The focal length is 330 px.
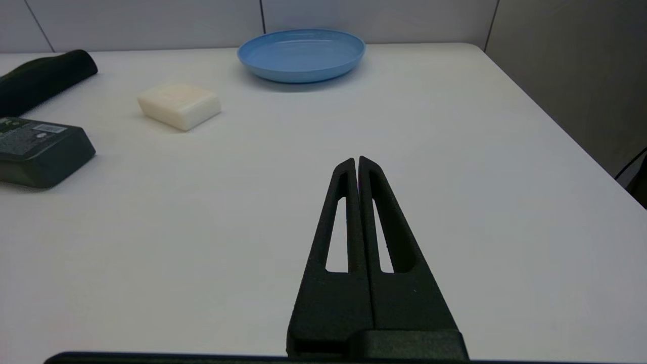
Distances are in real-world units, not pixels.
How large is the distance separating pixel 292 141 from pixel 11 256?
24.6cm

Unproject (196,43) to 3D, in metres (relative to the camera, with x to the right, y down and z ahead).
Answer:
(-0.239, -0.264, 0.609)

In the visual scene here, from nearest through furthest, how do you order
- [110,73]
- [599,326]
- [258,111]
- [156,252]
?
[599,326] < [156,252] < [258,111] < [110,73]

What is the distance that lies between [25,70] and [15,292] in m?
0.368

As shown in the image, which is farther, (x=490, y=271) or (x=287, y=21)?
(x=287, y=21)

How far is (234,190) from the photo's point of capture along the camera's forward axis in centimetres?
29.1

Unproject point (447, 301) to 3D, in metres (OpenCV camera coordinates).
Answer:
(0.076, 0.072, 0.201)

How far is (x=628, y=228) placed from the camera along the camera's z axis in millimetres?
242

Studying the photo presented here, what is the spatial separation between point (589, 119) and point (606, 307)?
607 millimetres

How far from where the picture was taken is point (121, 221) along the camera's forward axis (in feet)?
0.865

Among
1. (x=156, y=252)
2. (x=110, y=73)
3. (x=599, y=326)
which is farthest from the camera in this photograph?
(x=110, y=73)

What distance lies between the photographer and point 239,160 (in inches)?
12.87

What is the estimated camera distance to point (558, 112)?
64.0 cm

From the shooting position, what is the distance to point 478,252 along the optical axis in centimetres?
23.0

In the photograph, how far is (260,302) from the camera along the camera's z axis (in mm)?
205

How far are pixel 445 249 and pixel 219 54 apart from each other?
0.533 metres

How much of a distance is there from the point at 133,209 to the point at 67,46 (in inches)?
21.83

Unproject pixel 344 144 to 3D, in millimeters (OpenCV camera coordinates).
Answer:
(21, -41, 342)

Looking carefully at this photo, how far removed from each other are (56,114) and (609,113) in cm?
92.7

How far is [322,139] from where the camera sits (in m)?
0.353

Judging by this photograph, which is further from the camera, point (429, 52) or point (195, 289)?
point (429, 52)

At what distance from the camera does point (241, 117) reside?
398mm

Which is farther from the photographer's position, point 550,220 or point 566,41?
point 566,41
